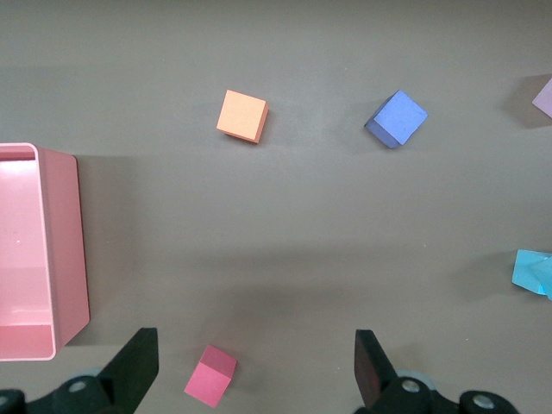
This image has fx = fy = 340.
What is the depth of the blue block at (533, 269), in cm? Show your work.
True size ~ 6.2 cm
Endpoints: (531, 291), (536, 252)
Size in the image = sqrt((536 - 531)**2 + (291 - 252)**2) = 39 px
Depth = focal length * true size / size in the image = 340 * 6.2 / 39 = 54.1 cm
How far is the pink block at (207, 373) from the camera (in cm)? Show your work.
True size ~ 5.9 cm
Endpoints: (195, 367), (227, 384)
Size in the image = sqrt((227 - 195)**2 + (384 - 367)**2) = 36 px
Depth = focal length * true size / size in the image = 340 * 5.9 / 36 = 55.7 cm
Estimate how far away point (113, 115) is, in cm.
55.9
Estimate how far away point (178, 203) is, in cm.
57.0
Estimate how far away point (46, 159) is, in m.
0.484
